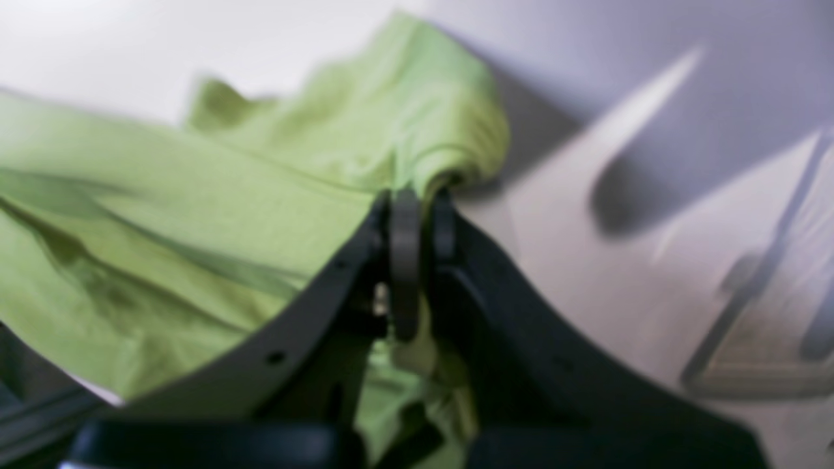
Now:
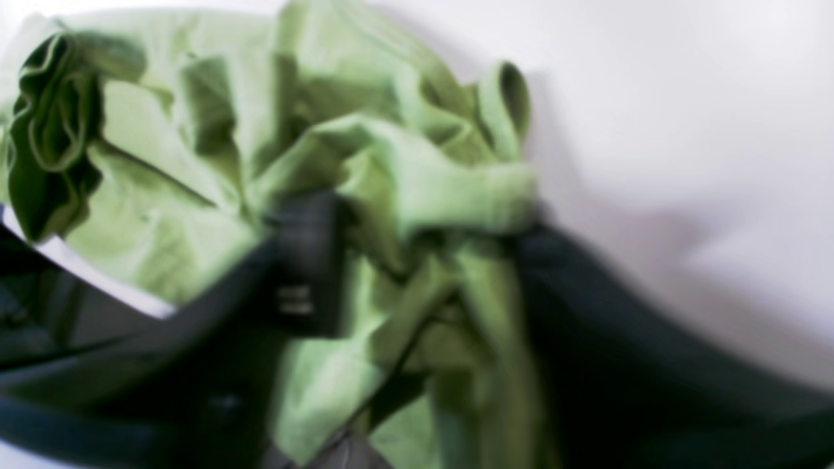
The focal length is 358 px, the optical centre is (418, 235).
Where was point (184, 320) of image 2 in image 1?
on the gripper
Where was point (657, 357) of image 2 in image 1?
on the gripper
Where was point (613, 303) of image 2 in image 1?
on the gripper
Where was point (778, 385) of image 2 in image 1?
on the gripper
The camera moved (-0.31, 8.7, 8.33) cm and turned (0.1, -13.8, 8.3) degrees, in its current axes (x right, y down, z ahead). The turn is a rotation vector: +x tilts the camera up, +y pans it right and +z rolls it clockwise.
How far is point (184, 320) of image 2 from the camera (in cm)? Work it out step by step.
Match in image 1: it moves with the camera, so can't triangulate
Estimated depth ≈ 6.4 cm
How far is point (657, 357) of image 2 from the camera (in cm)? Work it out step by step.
Match in image 1: it moves with the camera, so can't triangulate
Estimated depth ≈ 5.4 cm
